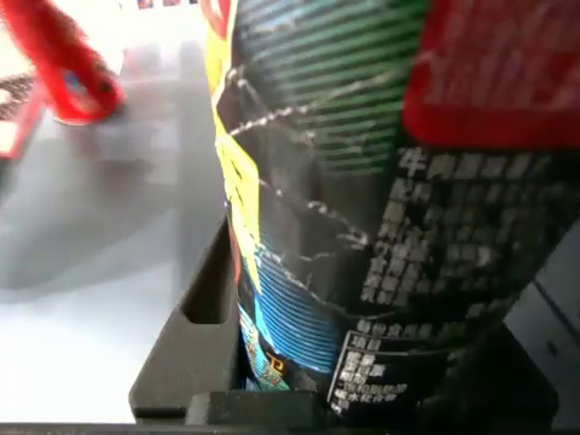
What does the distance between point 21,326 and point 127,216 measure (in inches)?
3.53

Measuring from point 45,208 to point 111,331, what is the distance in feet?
0.413

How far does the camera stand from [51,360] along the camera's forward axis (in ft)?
0.661

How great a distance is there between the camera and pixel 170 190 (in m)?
0.287

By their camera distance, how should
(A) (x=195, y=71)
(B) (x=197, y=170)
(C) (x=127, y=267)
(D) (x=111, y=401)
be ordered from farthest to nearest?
(A) (x=195, y=71) > (B) (x=197, y=170) > (C) (x=127, y=267) > (D) (x=111, y=401)

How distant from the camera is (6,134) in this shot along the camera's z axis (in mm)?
353

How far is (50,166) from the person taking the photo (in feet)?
1.035

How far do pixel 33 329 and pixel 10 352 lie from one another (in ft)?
0.048

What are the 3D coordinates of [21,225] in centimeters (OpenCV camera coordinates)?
(-18.6, 0.5, 27.0)

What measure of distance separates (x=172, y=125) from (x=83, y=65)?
0.087m

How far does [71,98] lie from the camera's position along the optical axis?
343 mm

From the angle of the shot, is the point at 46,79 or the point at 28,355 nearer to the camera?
the point at 28,355

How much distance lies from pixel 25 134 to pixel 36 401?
0.258 metres

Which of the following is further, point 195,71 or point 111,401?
point 195,71

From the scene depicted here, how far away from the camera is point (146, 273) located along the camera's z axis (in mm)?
235

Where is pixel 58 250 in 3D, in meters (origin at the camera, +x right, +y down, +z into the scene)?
(-0.150, 0.021, 0.252)

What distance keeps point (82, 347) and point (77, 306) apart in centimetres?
2.7

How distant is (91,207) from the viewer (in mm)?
279

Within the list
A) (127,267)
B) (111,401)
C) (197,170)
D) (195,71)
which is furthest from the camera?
(195,71)

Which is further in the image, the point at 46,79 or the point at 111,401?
the point at 46,79

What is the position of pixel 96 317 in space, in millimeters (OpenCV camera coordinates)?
(-108, 56, 218)

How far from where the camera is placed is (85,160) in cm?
31.8

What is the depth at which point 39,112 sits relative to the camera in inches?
14.79
